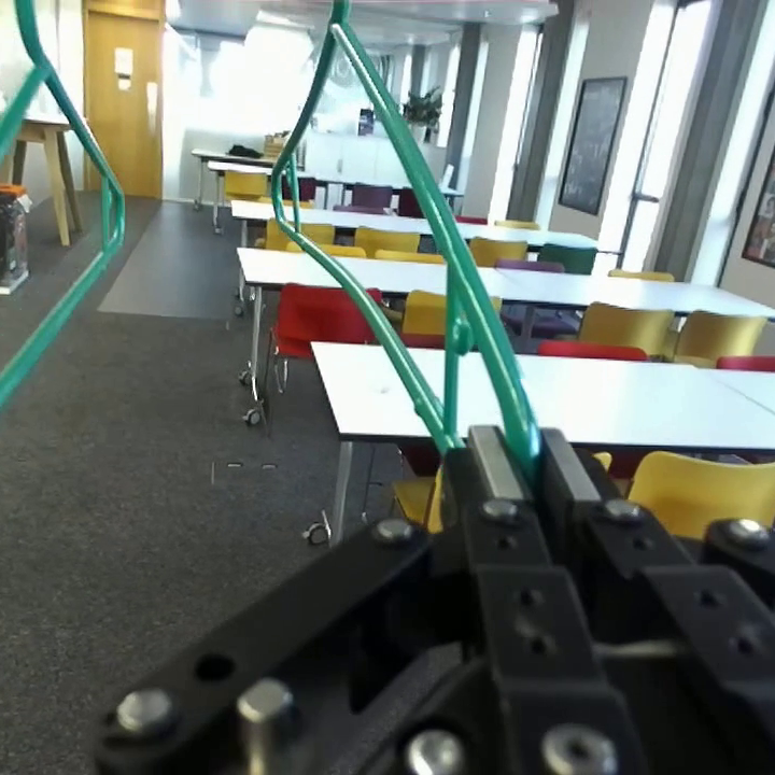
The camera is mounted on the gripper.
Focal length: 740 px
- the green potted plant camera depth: 7.015 m
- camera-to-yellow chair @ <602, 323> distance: 3.424 m
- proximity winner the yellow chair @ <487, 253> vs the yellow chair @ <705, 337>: the yellow chair @ <705, 337>
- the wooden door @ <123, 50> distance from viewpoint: 6.827 m
